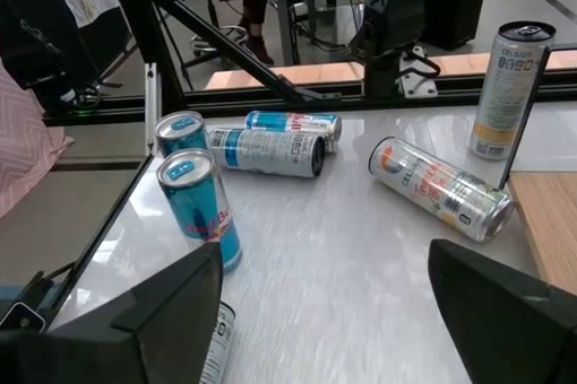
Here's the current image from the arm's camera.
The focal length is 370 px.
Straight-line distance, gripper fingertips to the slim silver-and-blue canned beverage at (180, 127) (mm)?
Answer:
309 millimetres from the fingertips.
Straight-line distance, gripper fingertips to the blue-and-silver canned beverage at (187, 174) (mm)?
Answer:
233 millimetres from the fingertips.
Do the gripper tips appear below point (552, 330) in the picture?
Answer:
No.
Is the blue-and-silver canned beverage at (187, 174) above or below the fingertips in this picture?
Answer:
The blue-and-silver canned beverage at (187, 174) appears above the fingertips in the picture.
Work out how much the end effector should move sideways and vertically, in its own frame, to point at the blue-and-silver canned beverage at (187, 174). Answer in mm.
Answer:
It's 100 millimetres to the left and 35 millimetres down.
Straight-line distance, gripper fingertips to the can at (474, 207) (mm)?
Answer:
303 millimetres from the fingertips.
